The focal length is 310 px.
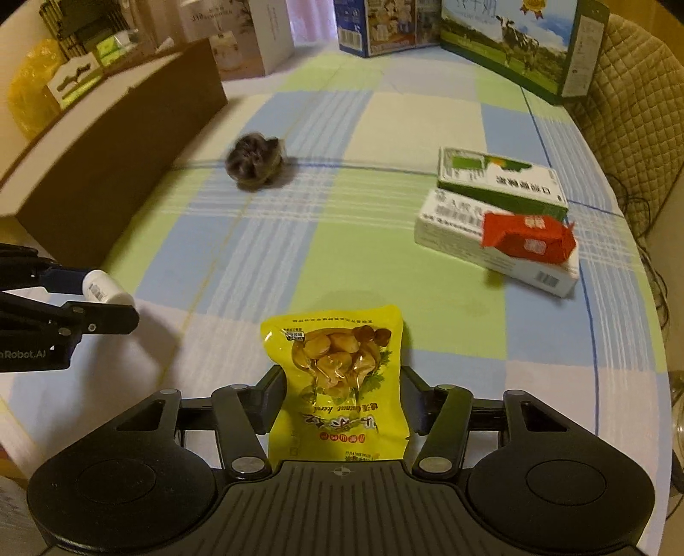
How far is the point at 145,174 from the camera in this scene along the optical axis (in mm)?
292

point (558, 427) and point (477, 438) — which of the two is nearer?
point (558, 427)

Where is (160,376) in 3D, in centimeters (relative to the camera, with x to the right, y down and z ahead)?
(-12.8, 5.8, 19.6)

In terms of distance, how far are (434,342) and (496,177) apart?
0.146 metres

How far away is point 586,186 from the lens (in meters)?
0.253

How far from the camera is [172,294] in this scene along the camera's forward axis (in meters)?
0.232

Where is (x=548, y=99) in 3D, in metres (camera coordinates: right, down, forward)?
(0.313, -0.295, 0.338)

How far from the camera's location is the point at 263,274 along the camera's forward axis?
0.233 metres

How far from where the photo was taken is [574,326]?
0.184 metres

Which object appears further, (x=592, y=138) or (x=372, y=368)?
(x=592, y=138)

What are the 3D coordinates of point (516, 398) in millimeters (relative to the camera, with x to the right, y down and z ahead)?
(51, 30, 79)

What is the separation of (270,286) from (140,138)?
238 millimetres

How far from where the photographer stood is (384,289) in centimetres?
21.7

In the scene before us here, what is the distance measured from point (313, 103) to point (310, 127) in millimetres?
65

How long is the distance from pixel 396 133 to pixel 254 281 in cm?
22.0

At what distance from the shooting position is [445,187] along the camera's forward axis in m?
0.230

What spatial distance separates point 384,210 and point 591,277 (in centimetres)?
18.5

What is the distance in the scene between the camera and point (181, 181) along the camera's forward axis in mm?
310

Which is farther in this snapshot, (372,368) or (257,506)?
(372,368)

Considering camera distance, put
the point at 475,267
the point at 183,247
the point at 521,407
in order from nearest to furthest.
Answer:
the point at 521,407, the point at 475,267, the point at 183,247

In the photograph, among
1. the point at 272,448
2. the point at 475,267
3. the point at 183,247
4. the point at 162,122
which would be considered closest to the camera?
the point at 272,448

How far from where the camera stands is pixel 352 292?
0.217m

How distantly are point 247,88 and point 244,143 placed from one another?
240mm
